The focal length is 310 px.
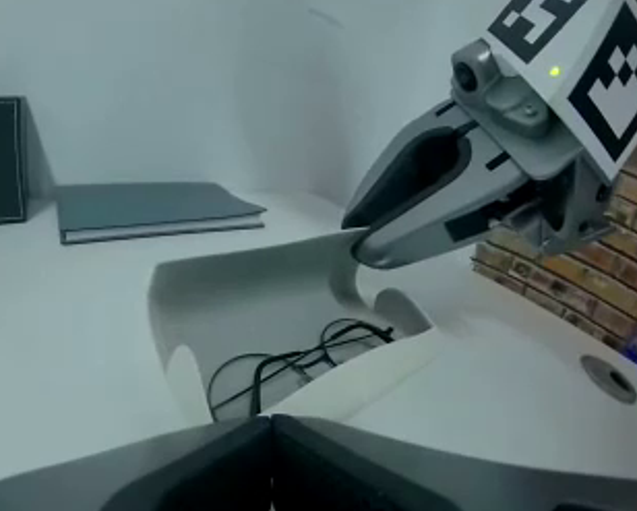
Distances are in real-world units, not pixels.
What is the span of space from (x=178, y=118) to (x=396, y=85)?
491 millimetres

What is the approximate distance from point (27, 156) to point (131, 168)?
130mm

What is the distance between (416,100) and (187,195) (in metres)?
0.623

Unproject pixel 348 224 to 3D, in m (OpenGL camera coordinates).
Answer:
(0.021, 0.021, -0.213)

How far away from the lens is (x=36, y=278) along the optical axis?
16.7 centimetres

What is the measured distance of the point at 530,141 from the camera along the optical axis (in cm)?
13.9

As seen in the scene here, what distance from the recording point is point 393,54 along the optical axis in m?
0.610

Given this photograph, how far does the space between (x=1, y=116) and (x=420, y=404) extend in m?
0.391

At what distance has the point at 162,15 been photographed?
0.304 metres

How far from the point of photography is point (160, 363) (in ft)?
0.467

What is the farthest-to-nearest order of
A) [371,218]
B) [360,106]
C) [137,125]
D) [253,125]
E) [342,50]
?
1. [360,106]
2. [342,50]
3. [253,125]
4. [137,125]
5. [371,218]

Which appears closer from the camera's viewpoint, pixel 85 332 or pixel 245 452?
pixel 245 452

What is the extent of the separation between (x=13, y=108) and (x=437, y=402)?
15.69 inches

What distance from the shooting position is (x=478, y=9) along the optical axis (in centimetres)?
61.6

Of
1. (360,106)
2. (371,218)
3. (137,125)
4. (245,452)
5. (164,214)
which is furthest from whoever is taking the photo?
(360,106)

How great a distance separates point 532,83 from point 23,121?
404 mm

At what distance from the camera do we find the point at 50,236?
0.218 m

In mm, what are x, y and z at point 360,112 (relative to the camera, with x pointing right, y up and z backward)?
(90, 290, -611)

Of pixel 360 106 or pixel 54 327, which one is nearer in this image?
pixel 54 327

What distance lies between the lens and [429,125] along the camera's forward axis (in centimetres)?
20.1

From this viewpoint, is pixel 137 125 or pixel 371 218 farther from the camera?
pixel 137 125

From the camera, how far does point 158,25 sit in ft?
1.005

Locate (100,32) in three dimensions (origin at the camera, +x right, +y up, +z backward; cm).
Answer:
(-24.2, 26.5, -26.4)
